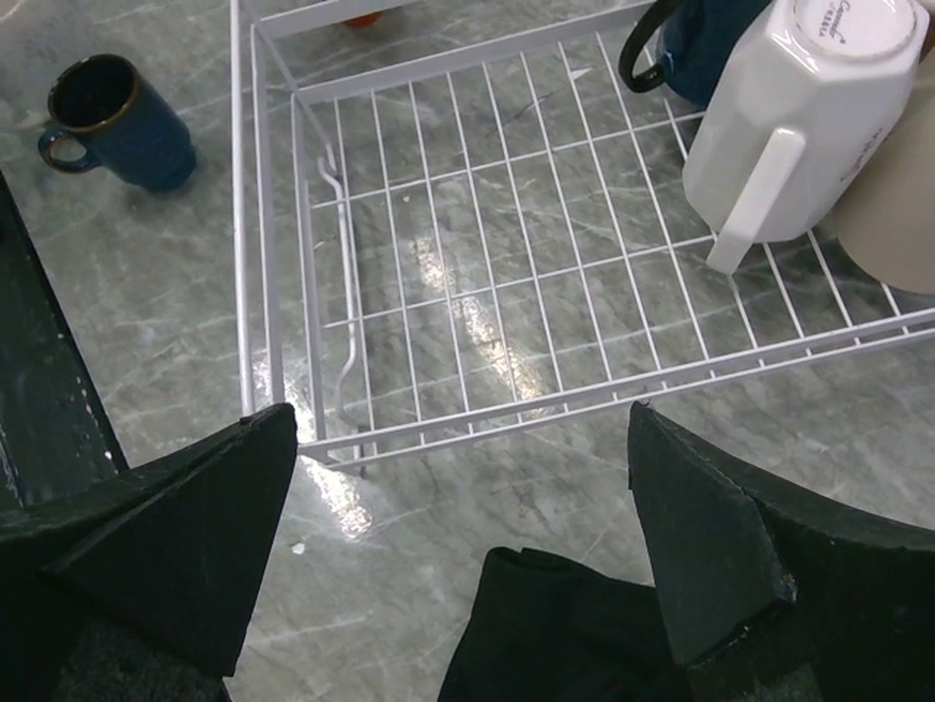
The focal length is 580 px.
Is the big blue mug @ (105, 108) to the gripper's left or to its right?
left
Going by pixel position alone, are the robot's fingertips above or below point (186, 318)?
below
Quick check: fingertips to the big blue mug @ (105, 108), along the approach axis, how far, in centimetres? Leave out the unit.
30.9
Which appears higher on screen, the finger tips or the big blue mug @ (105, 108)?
the big blue mug @ (105, 108)
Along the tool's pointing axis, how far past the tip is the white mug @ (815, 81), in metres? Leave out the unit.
0.148
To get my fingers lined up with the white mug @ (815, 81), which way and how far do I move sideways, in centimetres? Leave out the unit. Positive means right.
13.9
